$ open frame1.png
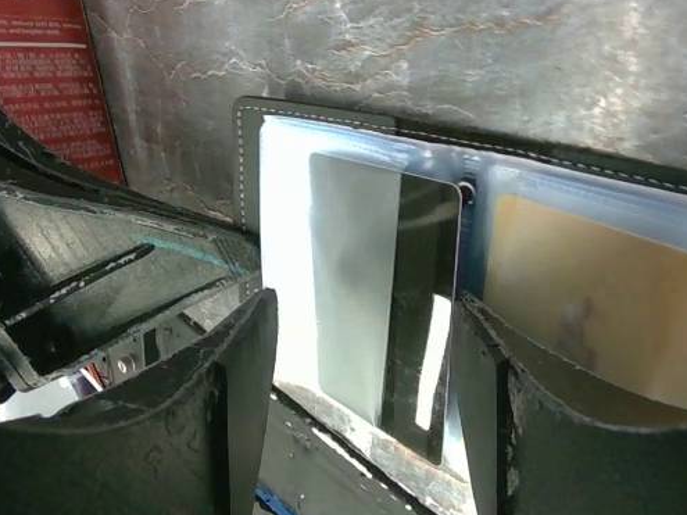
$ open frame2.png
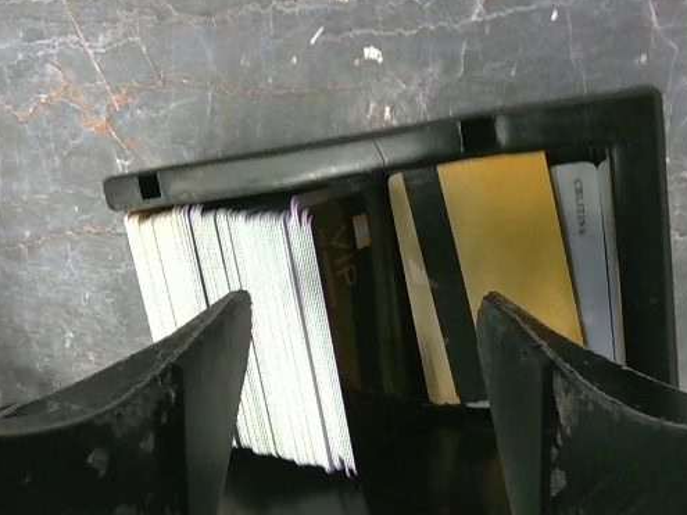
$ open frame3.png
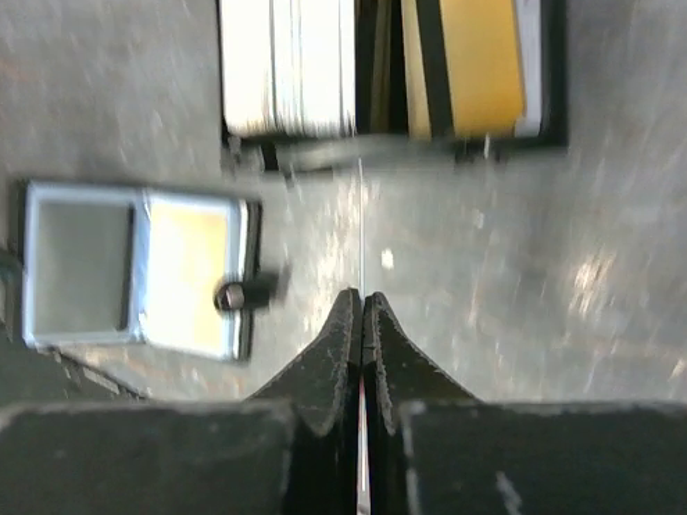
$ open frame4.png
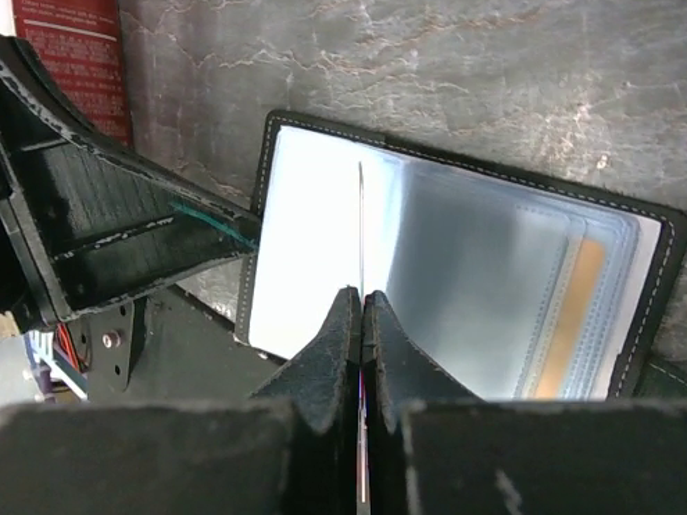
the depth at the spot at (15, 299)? 0.187m
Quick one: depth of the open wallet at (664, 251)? 0.146m
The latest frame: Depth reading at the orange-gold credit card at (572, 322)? 0.167m
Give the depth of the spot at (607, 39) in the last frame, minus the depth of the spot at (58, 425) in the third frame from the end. 0.081m
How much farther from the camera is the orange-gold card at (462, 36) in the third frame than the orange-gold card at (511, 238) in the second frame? 0.086m
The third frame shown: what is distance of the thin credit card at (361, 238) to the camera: 0.313m
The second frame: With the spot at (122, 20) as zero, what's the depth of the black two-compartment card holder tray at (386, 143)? -0.112m
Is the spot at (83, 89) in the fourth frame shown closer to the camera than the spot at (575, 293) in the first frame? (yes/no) No
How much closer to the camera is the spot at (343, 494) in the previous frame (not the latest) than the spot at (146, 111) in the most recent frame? 0.235m
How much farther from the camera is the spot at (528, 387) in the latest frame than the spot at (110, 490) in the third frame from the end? 0.107m
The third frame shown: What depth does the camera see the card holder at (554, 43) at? 0.258m
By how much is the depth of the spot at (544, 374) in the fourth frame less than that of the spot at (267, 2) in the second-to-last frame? 0.082m
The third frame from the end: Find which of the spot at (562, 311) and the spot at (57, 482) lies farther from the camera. The spot at (562, 311)
